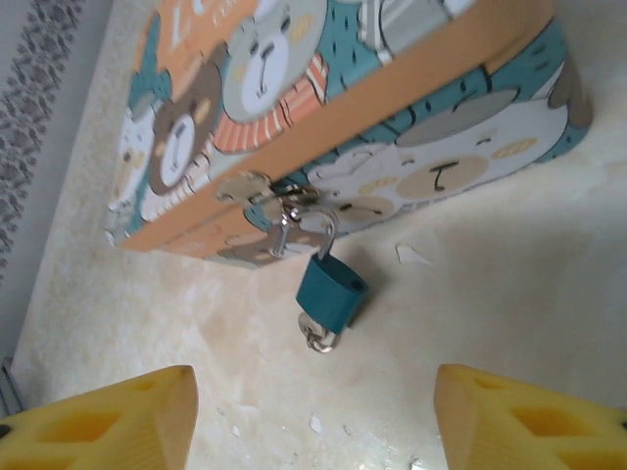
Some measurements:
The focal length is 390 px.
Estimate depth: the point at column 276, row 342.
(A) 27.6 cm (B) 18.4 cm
(B) 18.4 cm

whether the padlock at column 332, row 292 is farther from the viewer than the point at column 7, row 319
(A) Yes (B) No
(B) No

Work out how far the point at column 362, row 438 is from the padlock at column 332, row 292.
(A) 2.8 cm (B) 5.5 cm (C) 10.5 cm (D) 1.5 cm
(B) 5.5 cm

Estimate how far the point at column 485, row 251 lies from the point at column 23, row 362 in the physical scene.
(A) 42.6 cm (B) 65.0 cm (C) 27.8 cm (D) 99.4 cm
(B) 65.0 cm

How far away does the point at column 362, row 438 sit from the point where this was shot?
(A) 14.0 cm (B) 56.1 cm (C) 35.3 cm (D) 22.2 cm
(A) 14.0 cm

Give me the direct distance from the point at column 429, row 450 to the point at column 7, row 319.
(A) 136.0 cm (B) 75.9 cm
(B) 75.9 cm

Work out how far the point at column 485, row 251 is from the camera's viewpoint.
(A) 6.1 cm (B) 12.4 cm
(B) 12.4 cm

